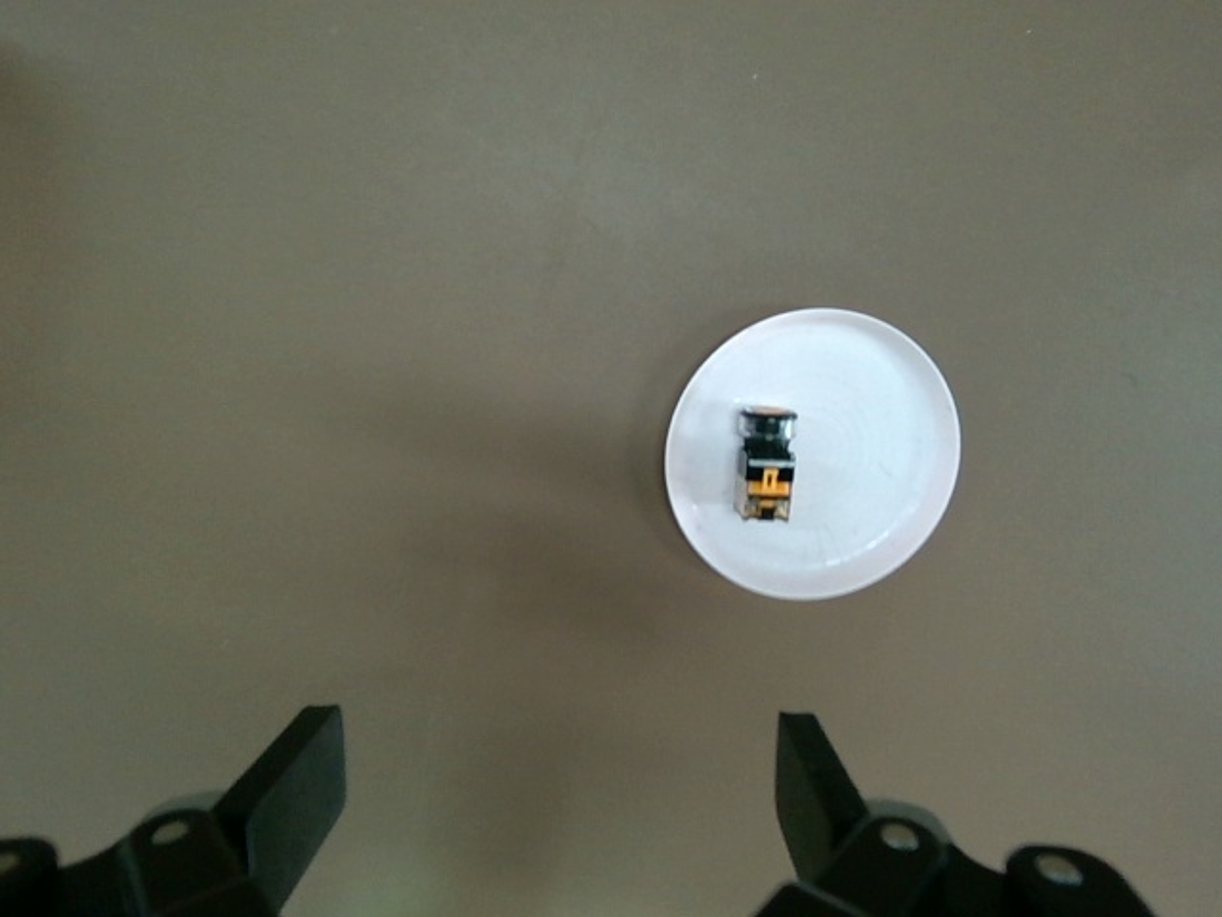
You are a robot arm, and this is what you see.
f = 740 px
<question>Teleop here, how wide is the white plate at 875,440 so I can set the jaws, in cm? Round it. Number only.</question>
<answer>18</answer>
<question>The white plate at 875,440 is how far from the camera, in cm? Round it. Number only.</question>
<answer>47</answer>
